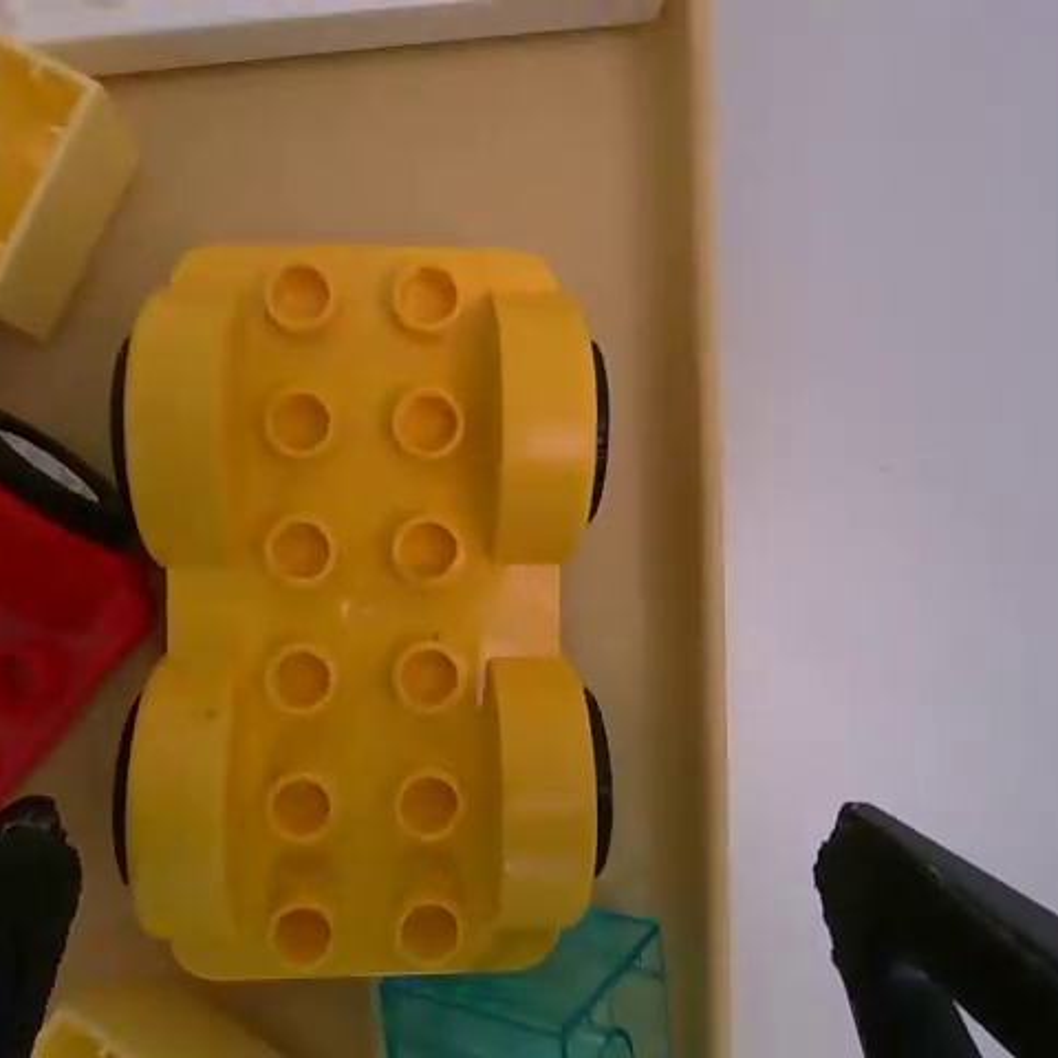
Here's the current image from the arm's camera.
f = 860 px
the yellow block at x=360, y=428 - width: 0.050 m
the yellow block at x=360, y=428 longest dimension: 0.093 m
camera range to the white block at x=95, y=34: 0.119 m
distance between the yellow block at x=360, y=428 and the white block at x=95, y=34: 0.069 m
